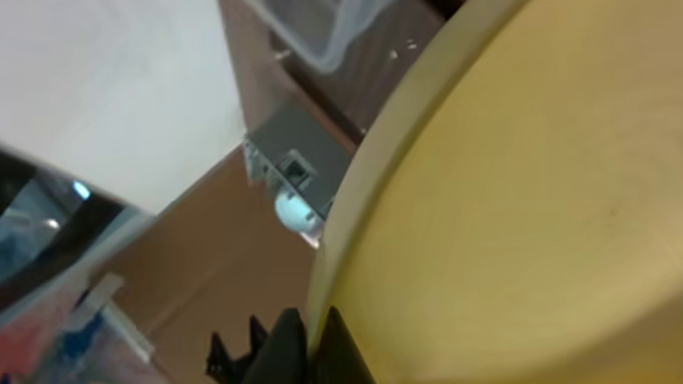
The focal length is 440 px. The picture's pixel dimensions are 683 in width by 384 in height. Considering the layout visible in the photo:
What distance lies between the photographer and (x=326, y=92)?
55.7cm

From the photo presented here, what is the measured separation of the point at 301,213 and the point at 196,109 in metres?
0.30

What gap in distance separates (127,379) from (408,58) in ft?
3.84

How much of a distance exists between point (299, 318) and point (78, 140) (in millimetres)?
703

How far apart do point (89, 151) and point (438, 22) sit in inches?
24.75

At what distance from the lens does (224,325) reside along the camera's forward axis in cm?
118.8

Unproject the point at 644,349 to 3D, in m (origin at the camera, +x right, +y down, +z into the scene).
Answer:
(0.120, 0.063, 0.185)

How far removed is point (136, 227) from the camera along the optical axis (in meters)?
1.21

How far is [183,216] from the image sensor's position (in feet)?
4.01

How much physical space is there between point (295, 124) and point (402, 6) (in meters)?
0.37

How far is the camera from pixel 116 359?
1.14m

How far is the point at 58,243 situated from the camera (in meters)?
1.14

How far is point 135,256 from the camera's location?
1192 mm

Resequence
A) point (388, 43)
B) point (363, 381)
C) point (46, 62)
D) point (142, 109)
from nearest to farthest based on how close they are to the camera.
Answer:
point (363, 381), point (388, 43), point (46, 62), point (142, 109)

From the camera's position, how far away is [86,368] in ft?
3.71

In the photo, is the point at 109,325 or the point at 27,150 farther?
the point at 109,325

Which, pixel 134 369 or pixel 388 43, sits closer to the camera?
pixel 388 43

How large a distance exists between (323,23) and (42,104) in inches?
18.28

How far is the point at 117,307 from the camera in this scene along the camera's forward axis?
1.17 meters

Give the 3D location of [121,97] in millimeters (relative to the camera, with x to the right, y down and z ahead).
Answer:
(-340, -146, 645)

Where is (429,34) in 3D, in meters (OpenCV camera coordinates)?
(0.064, -0.116, 0.326)

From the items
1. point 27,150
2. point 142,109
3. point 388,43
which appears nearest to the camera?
point 388,43

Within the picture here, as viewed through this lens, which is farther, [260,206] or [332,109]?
[260,206]
